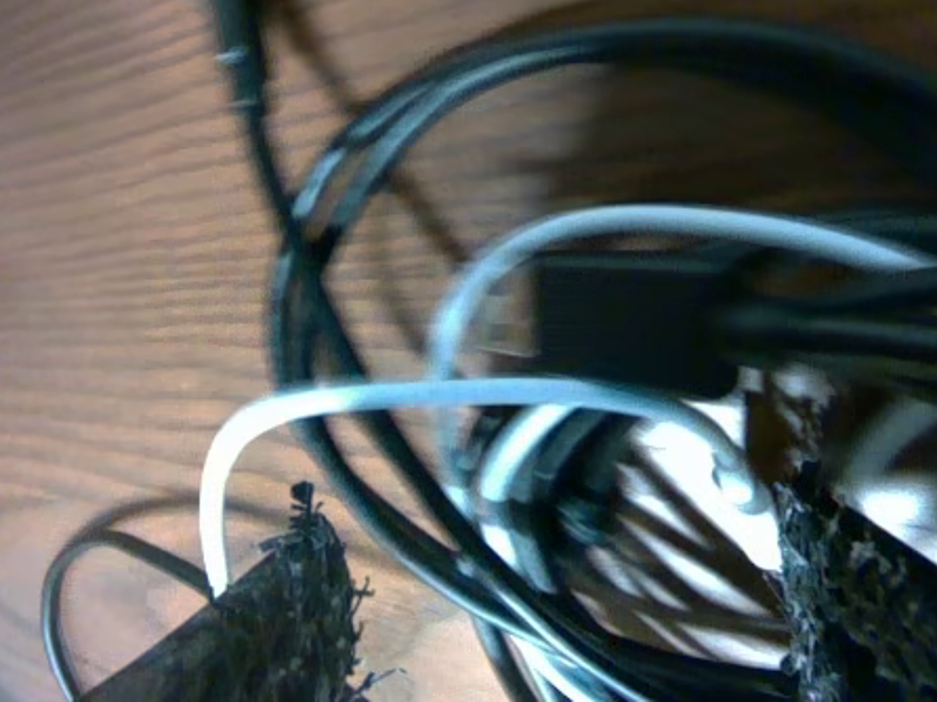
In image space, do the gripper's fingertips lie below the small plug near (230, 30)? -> Yes.
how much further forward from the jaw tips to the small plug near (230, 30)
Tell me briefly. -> Looks like 0.053 metres.
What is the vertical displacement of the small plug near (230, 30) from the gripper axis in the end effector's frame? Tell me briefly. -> Looks like 0.068 metres up.
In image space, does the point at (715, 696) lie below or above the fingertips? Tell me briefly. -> In the picture, the point at (715, 696) is below the fingertips.
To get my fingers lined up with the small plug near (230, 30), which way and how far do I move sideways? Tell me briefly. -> About 0.053 metres left, I think.
